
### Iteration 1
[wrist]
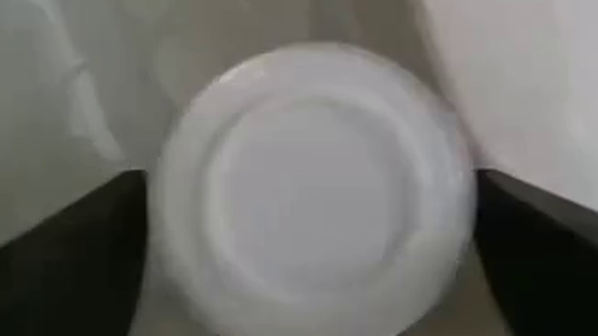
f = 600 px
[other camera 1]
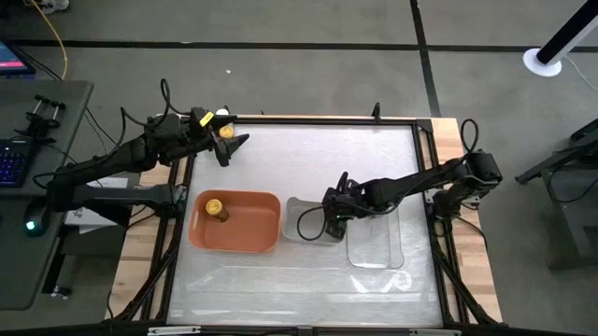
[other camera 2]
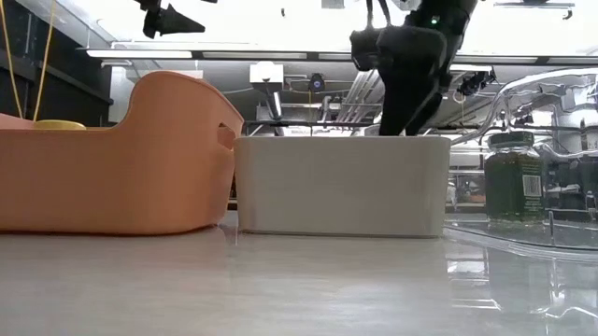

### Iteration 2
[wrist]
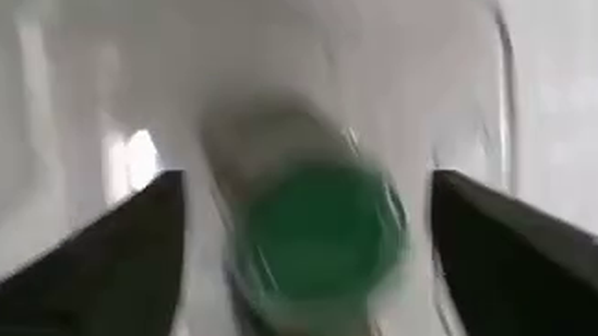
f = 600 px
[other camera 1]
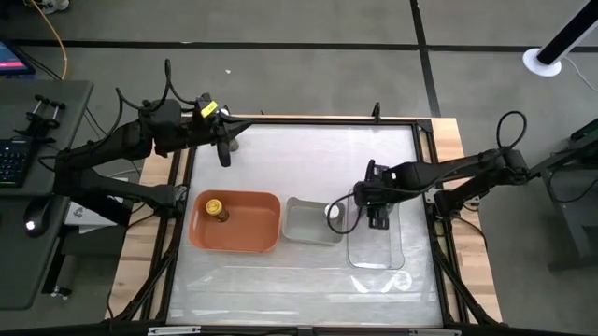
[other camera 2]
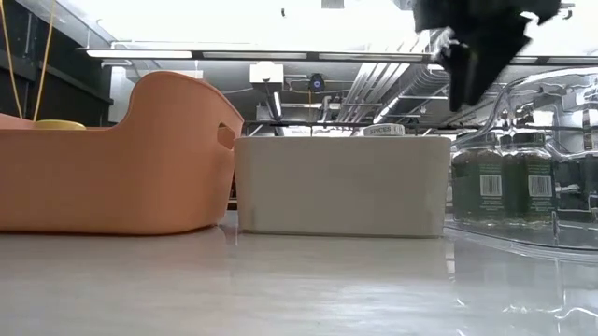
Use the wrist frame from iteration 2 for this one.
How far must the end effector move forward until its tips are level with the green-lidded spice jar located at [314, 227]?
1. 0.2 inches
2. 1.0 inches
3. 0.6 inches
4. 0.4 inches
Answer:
2
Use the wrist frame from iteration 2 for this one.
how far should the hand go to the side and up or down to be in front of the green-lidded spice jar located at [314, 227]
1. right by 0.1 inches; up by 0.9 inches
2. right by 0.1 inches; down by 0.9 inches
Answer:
2
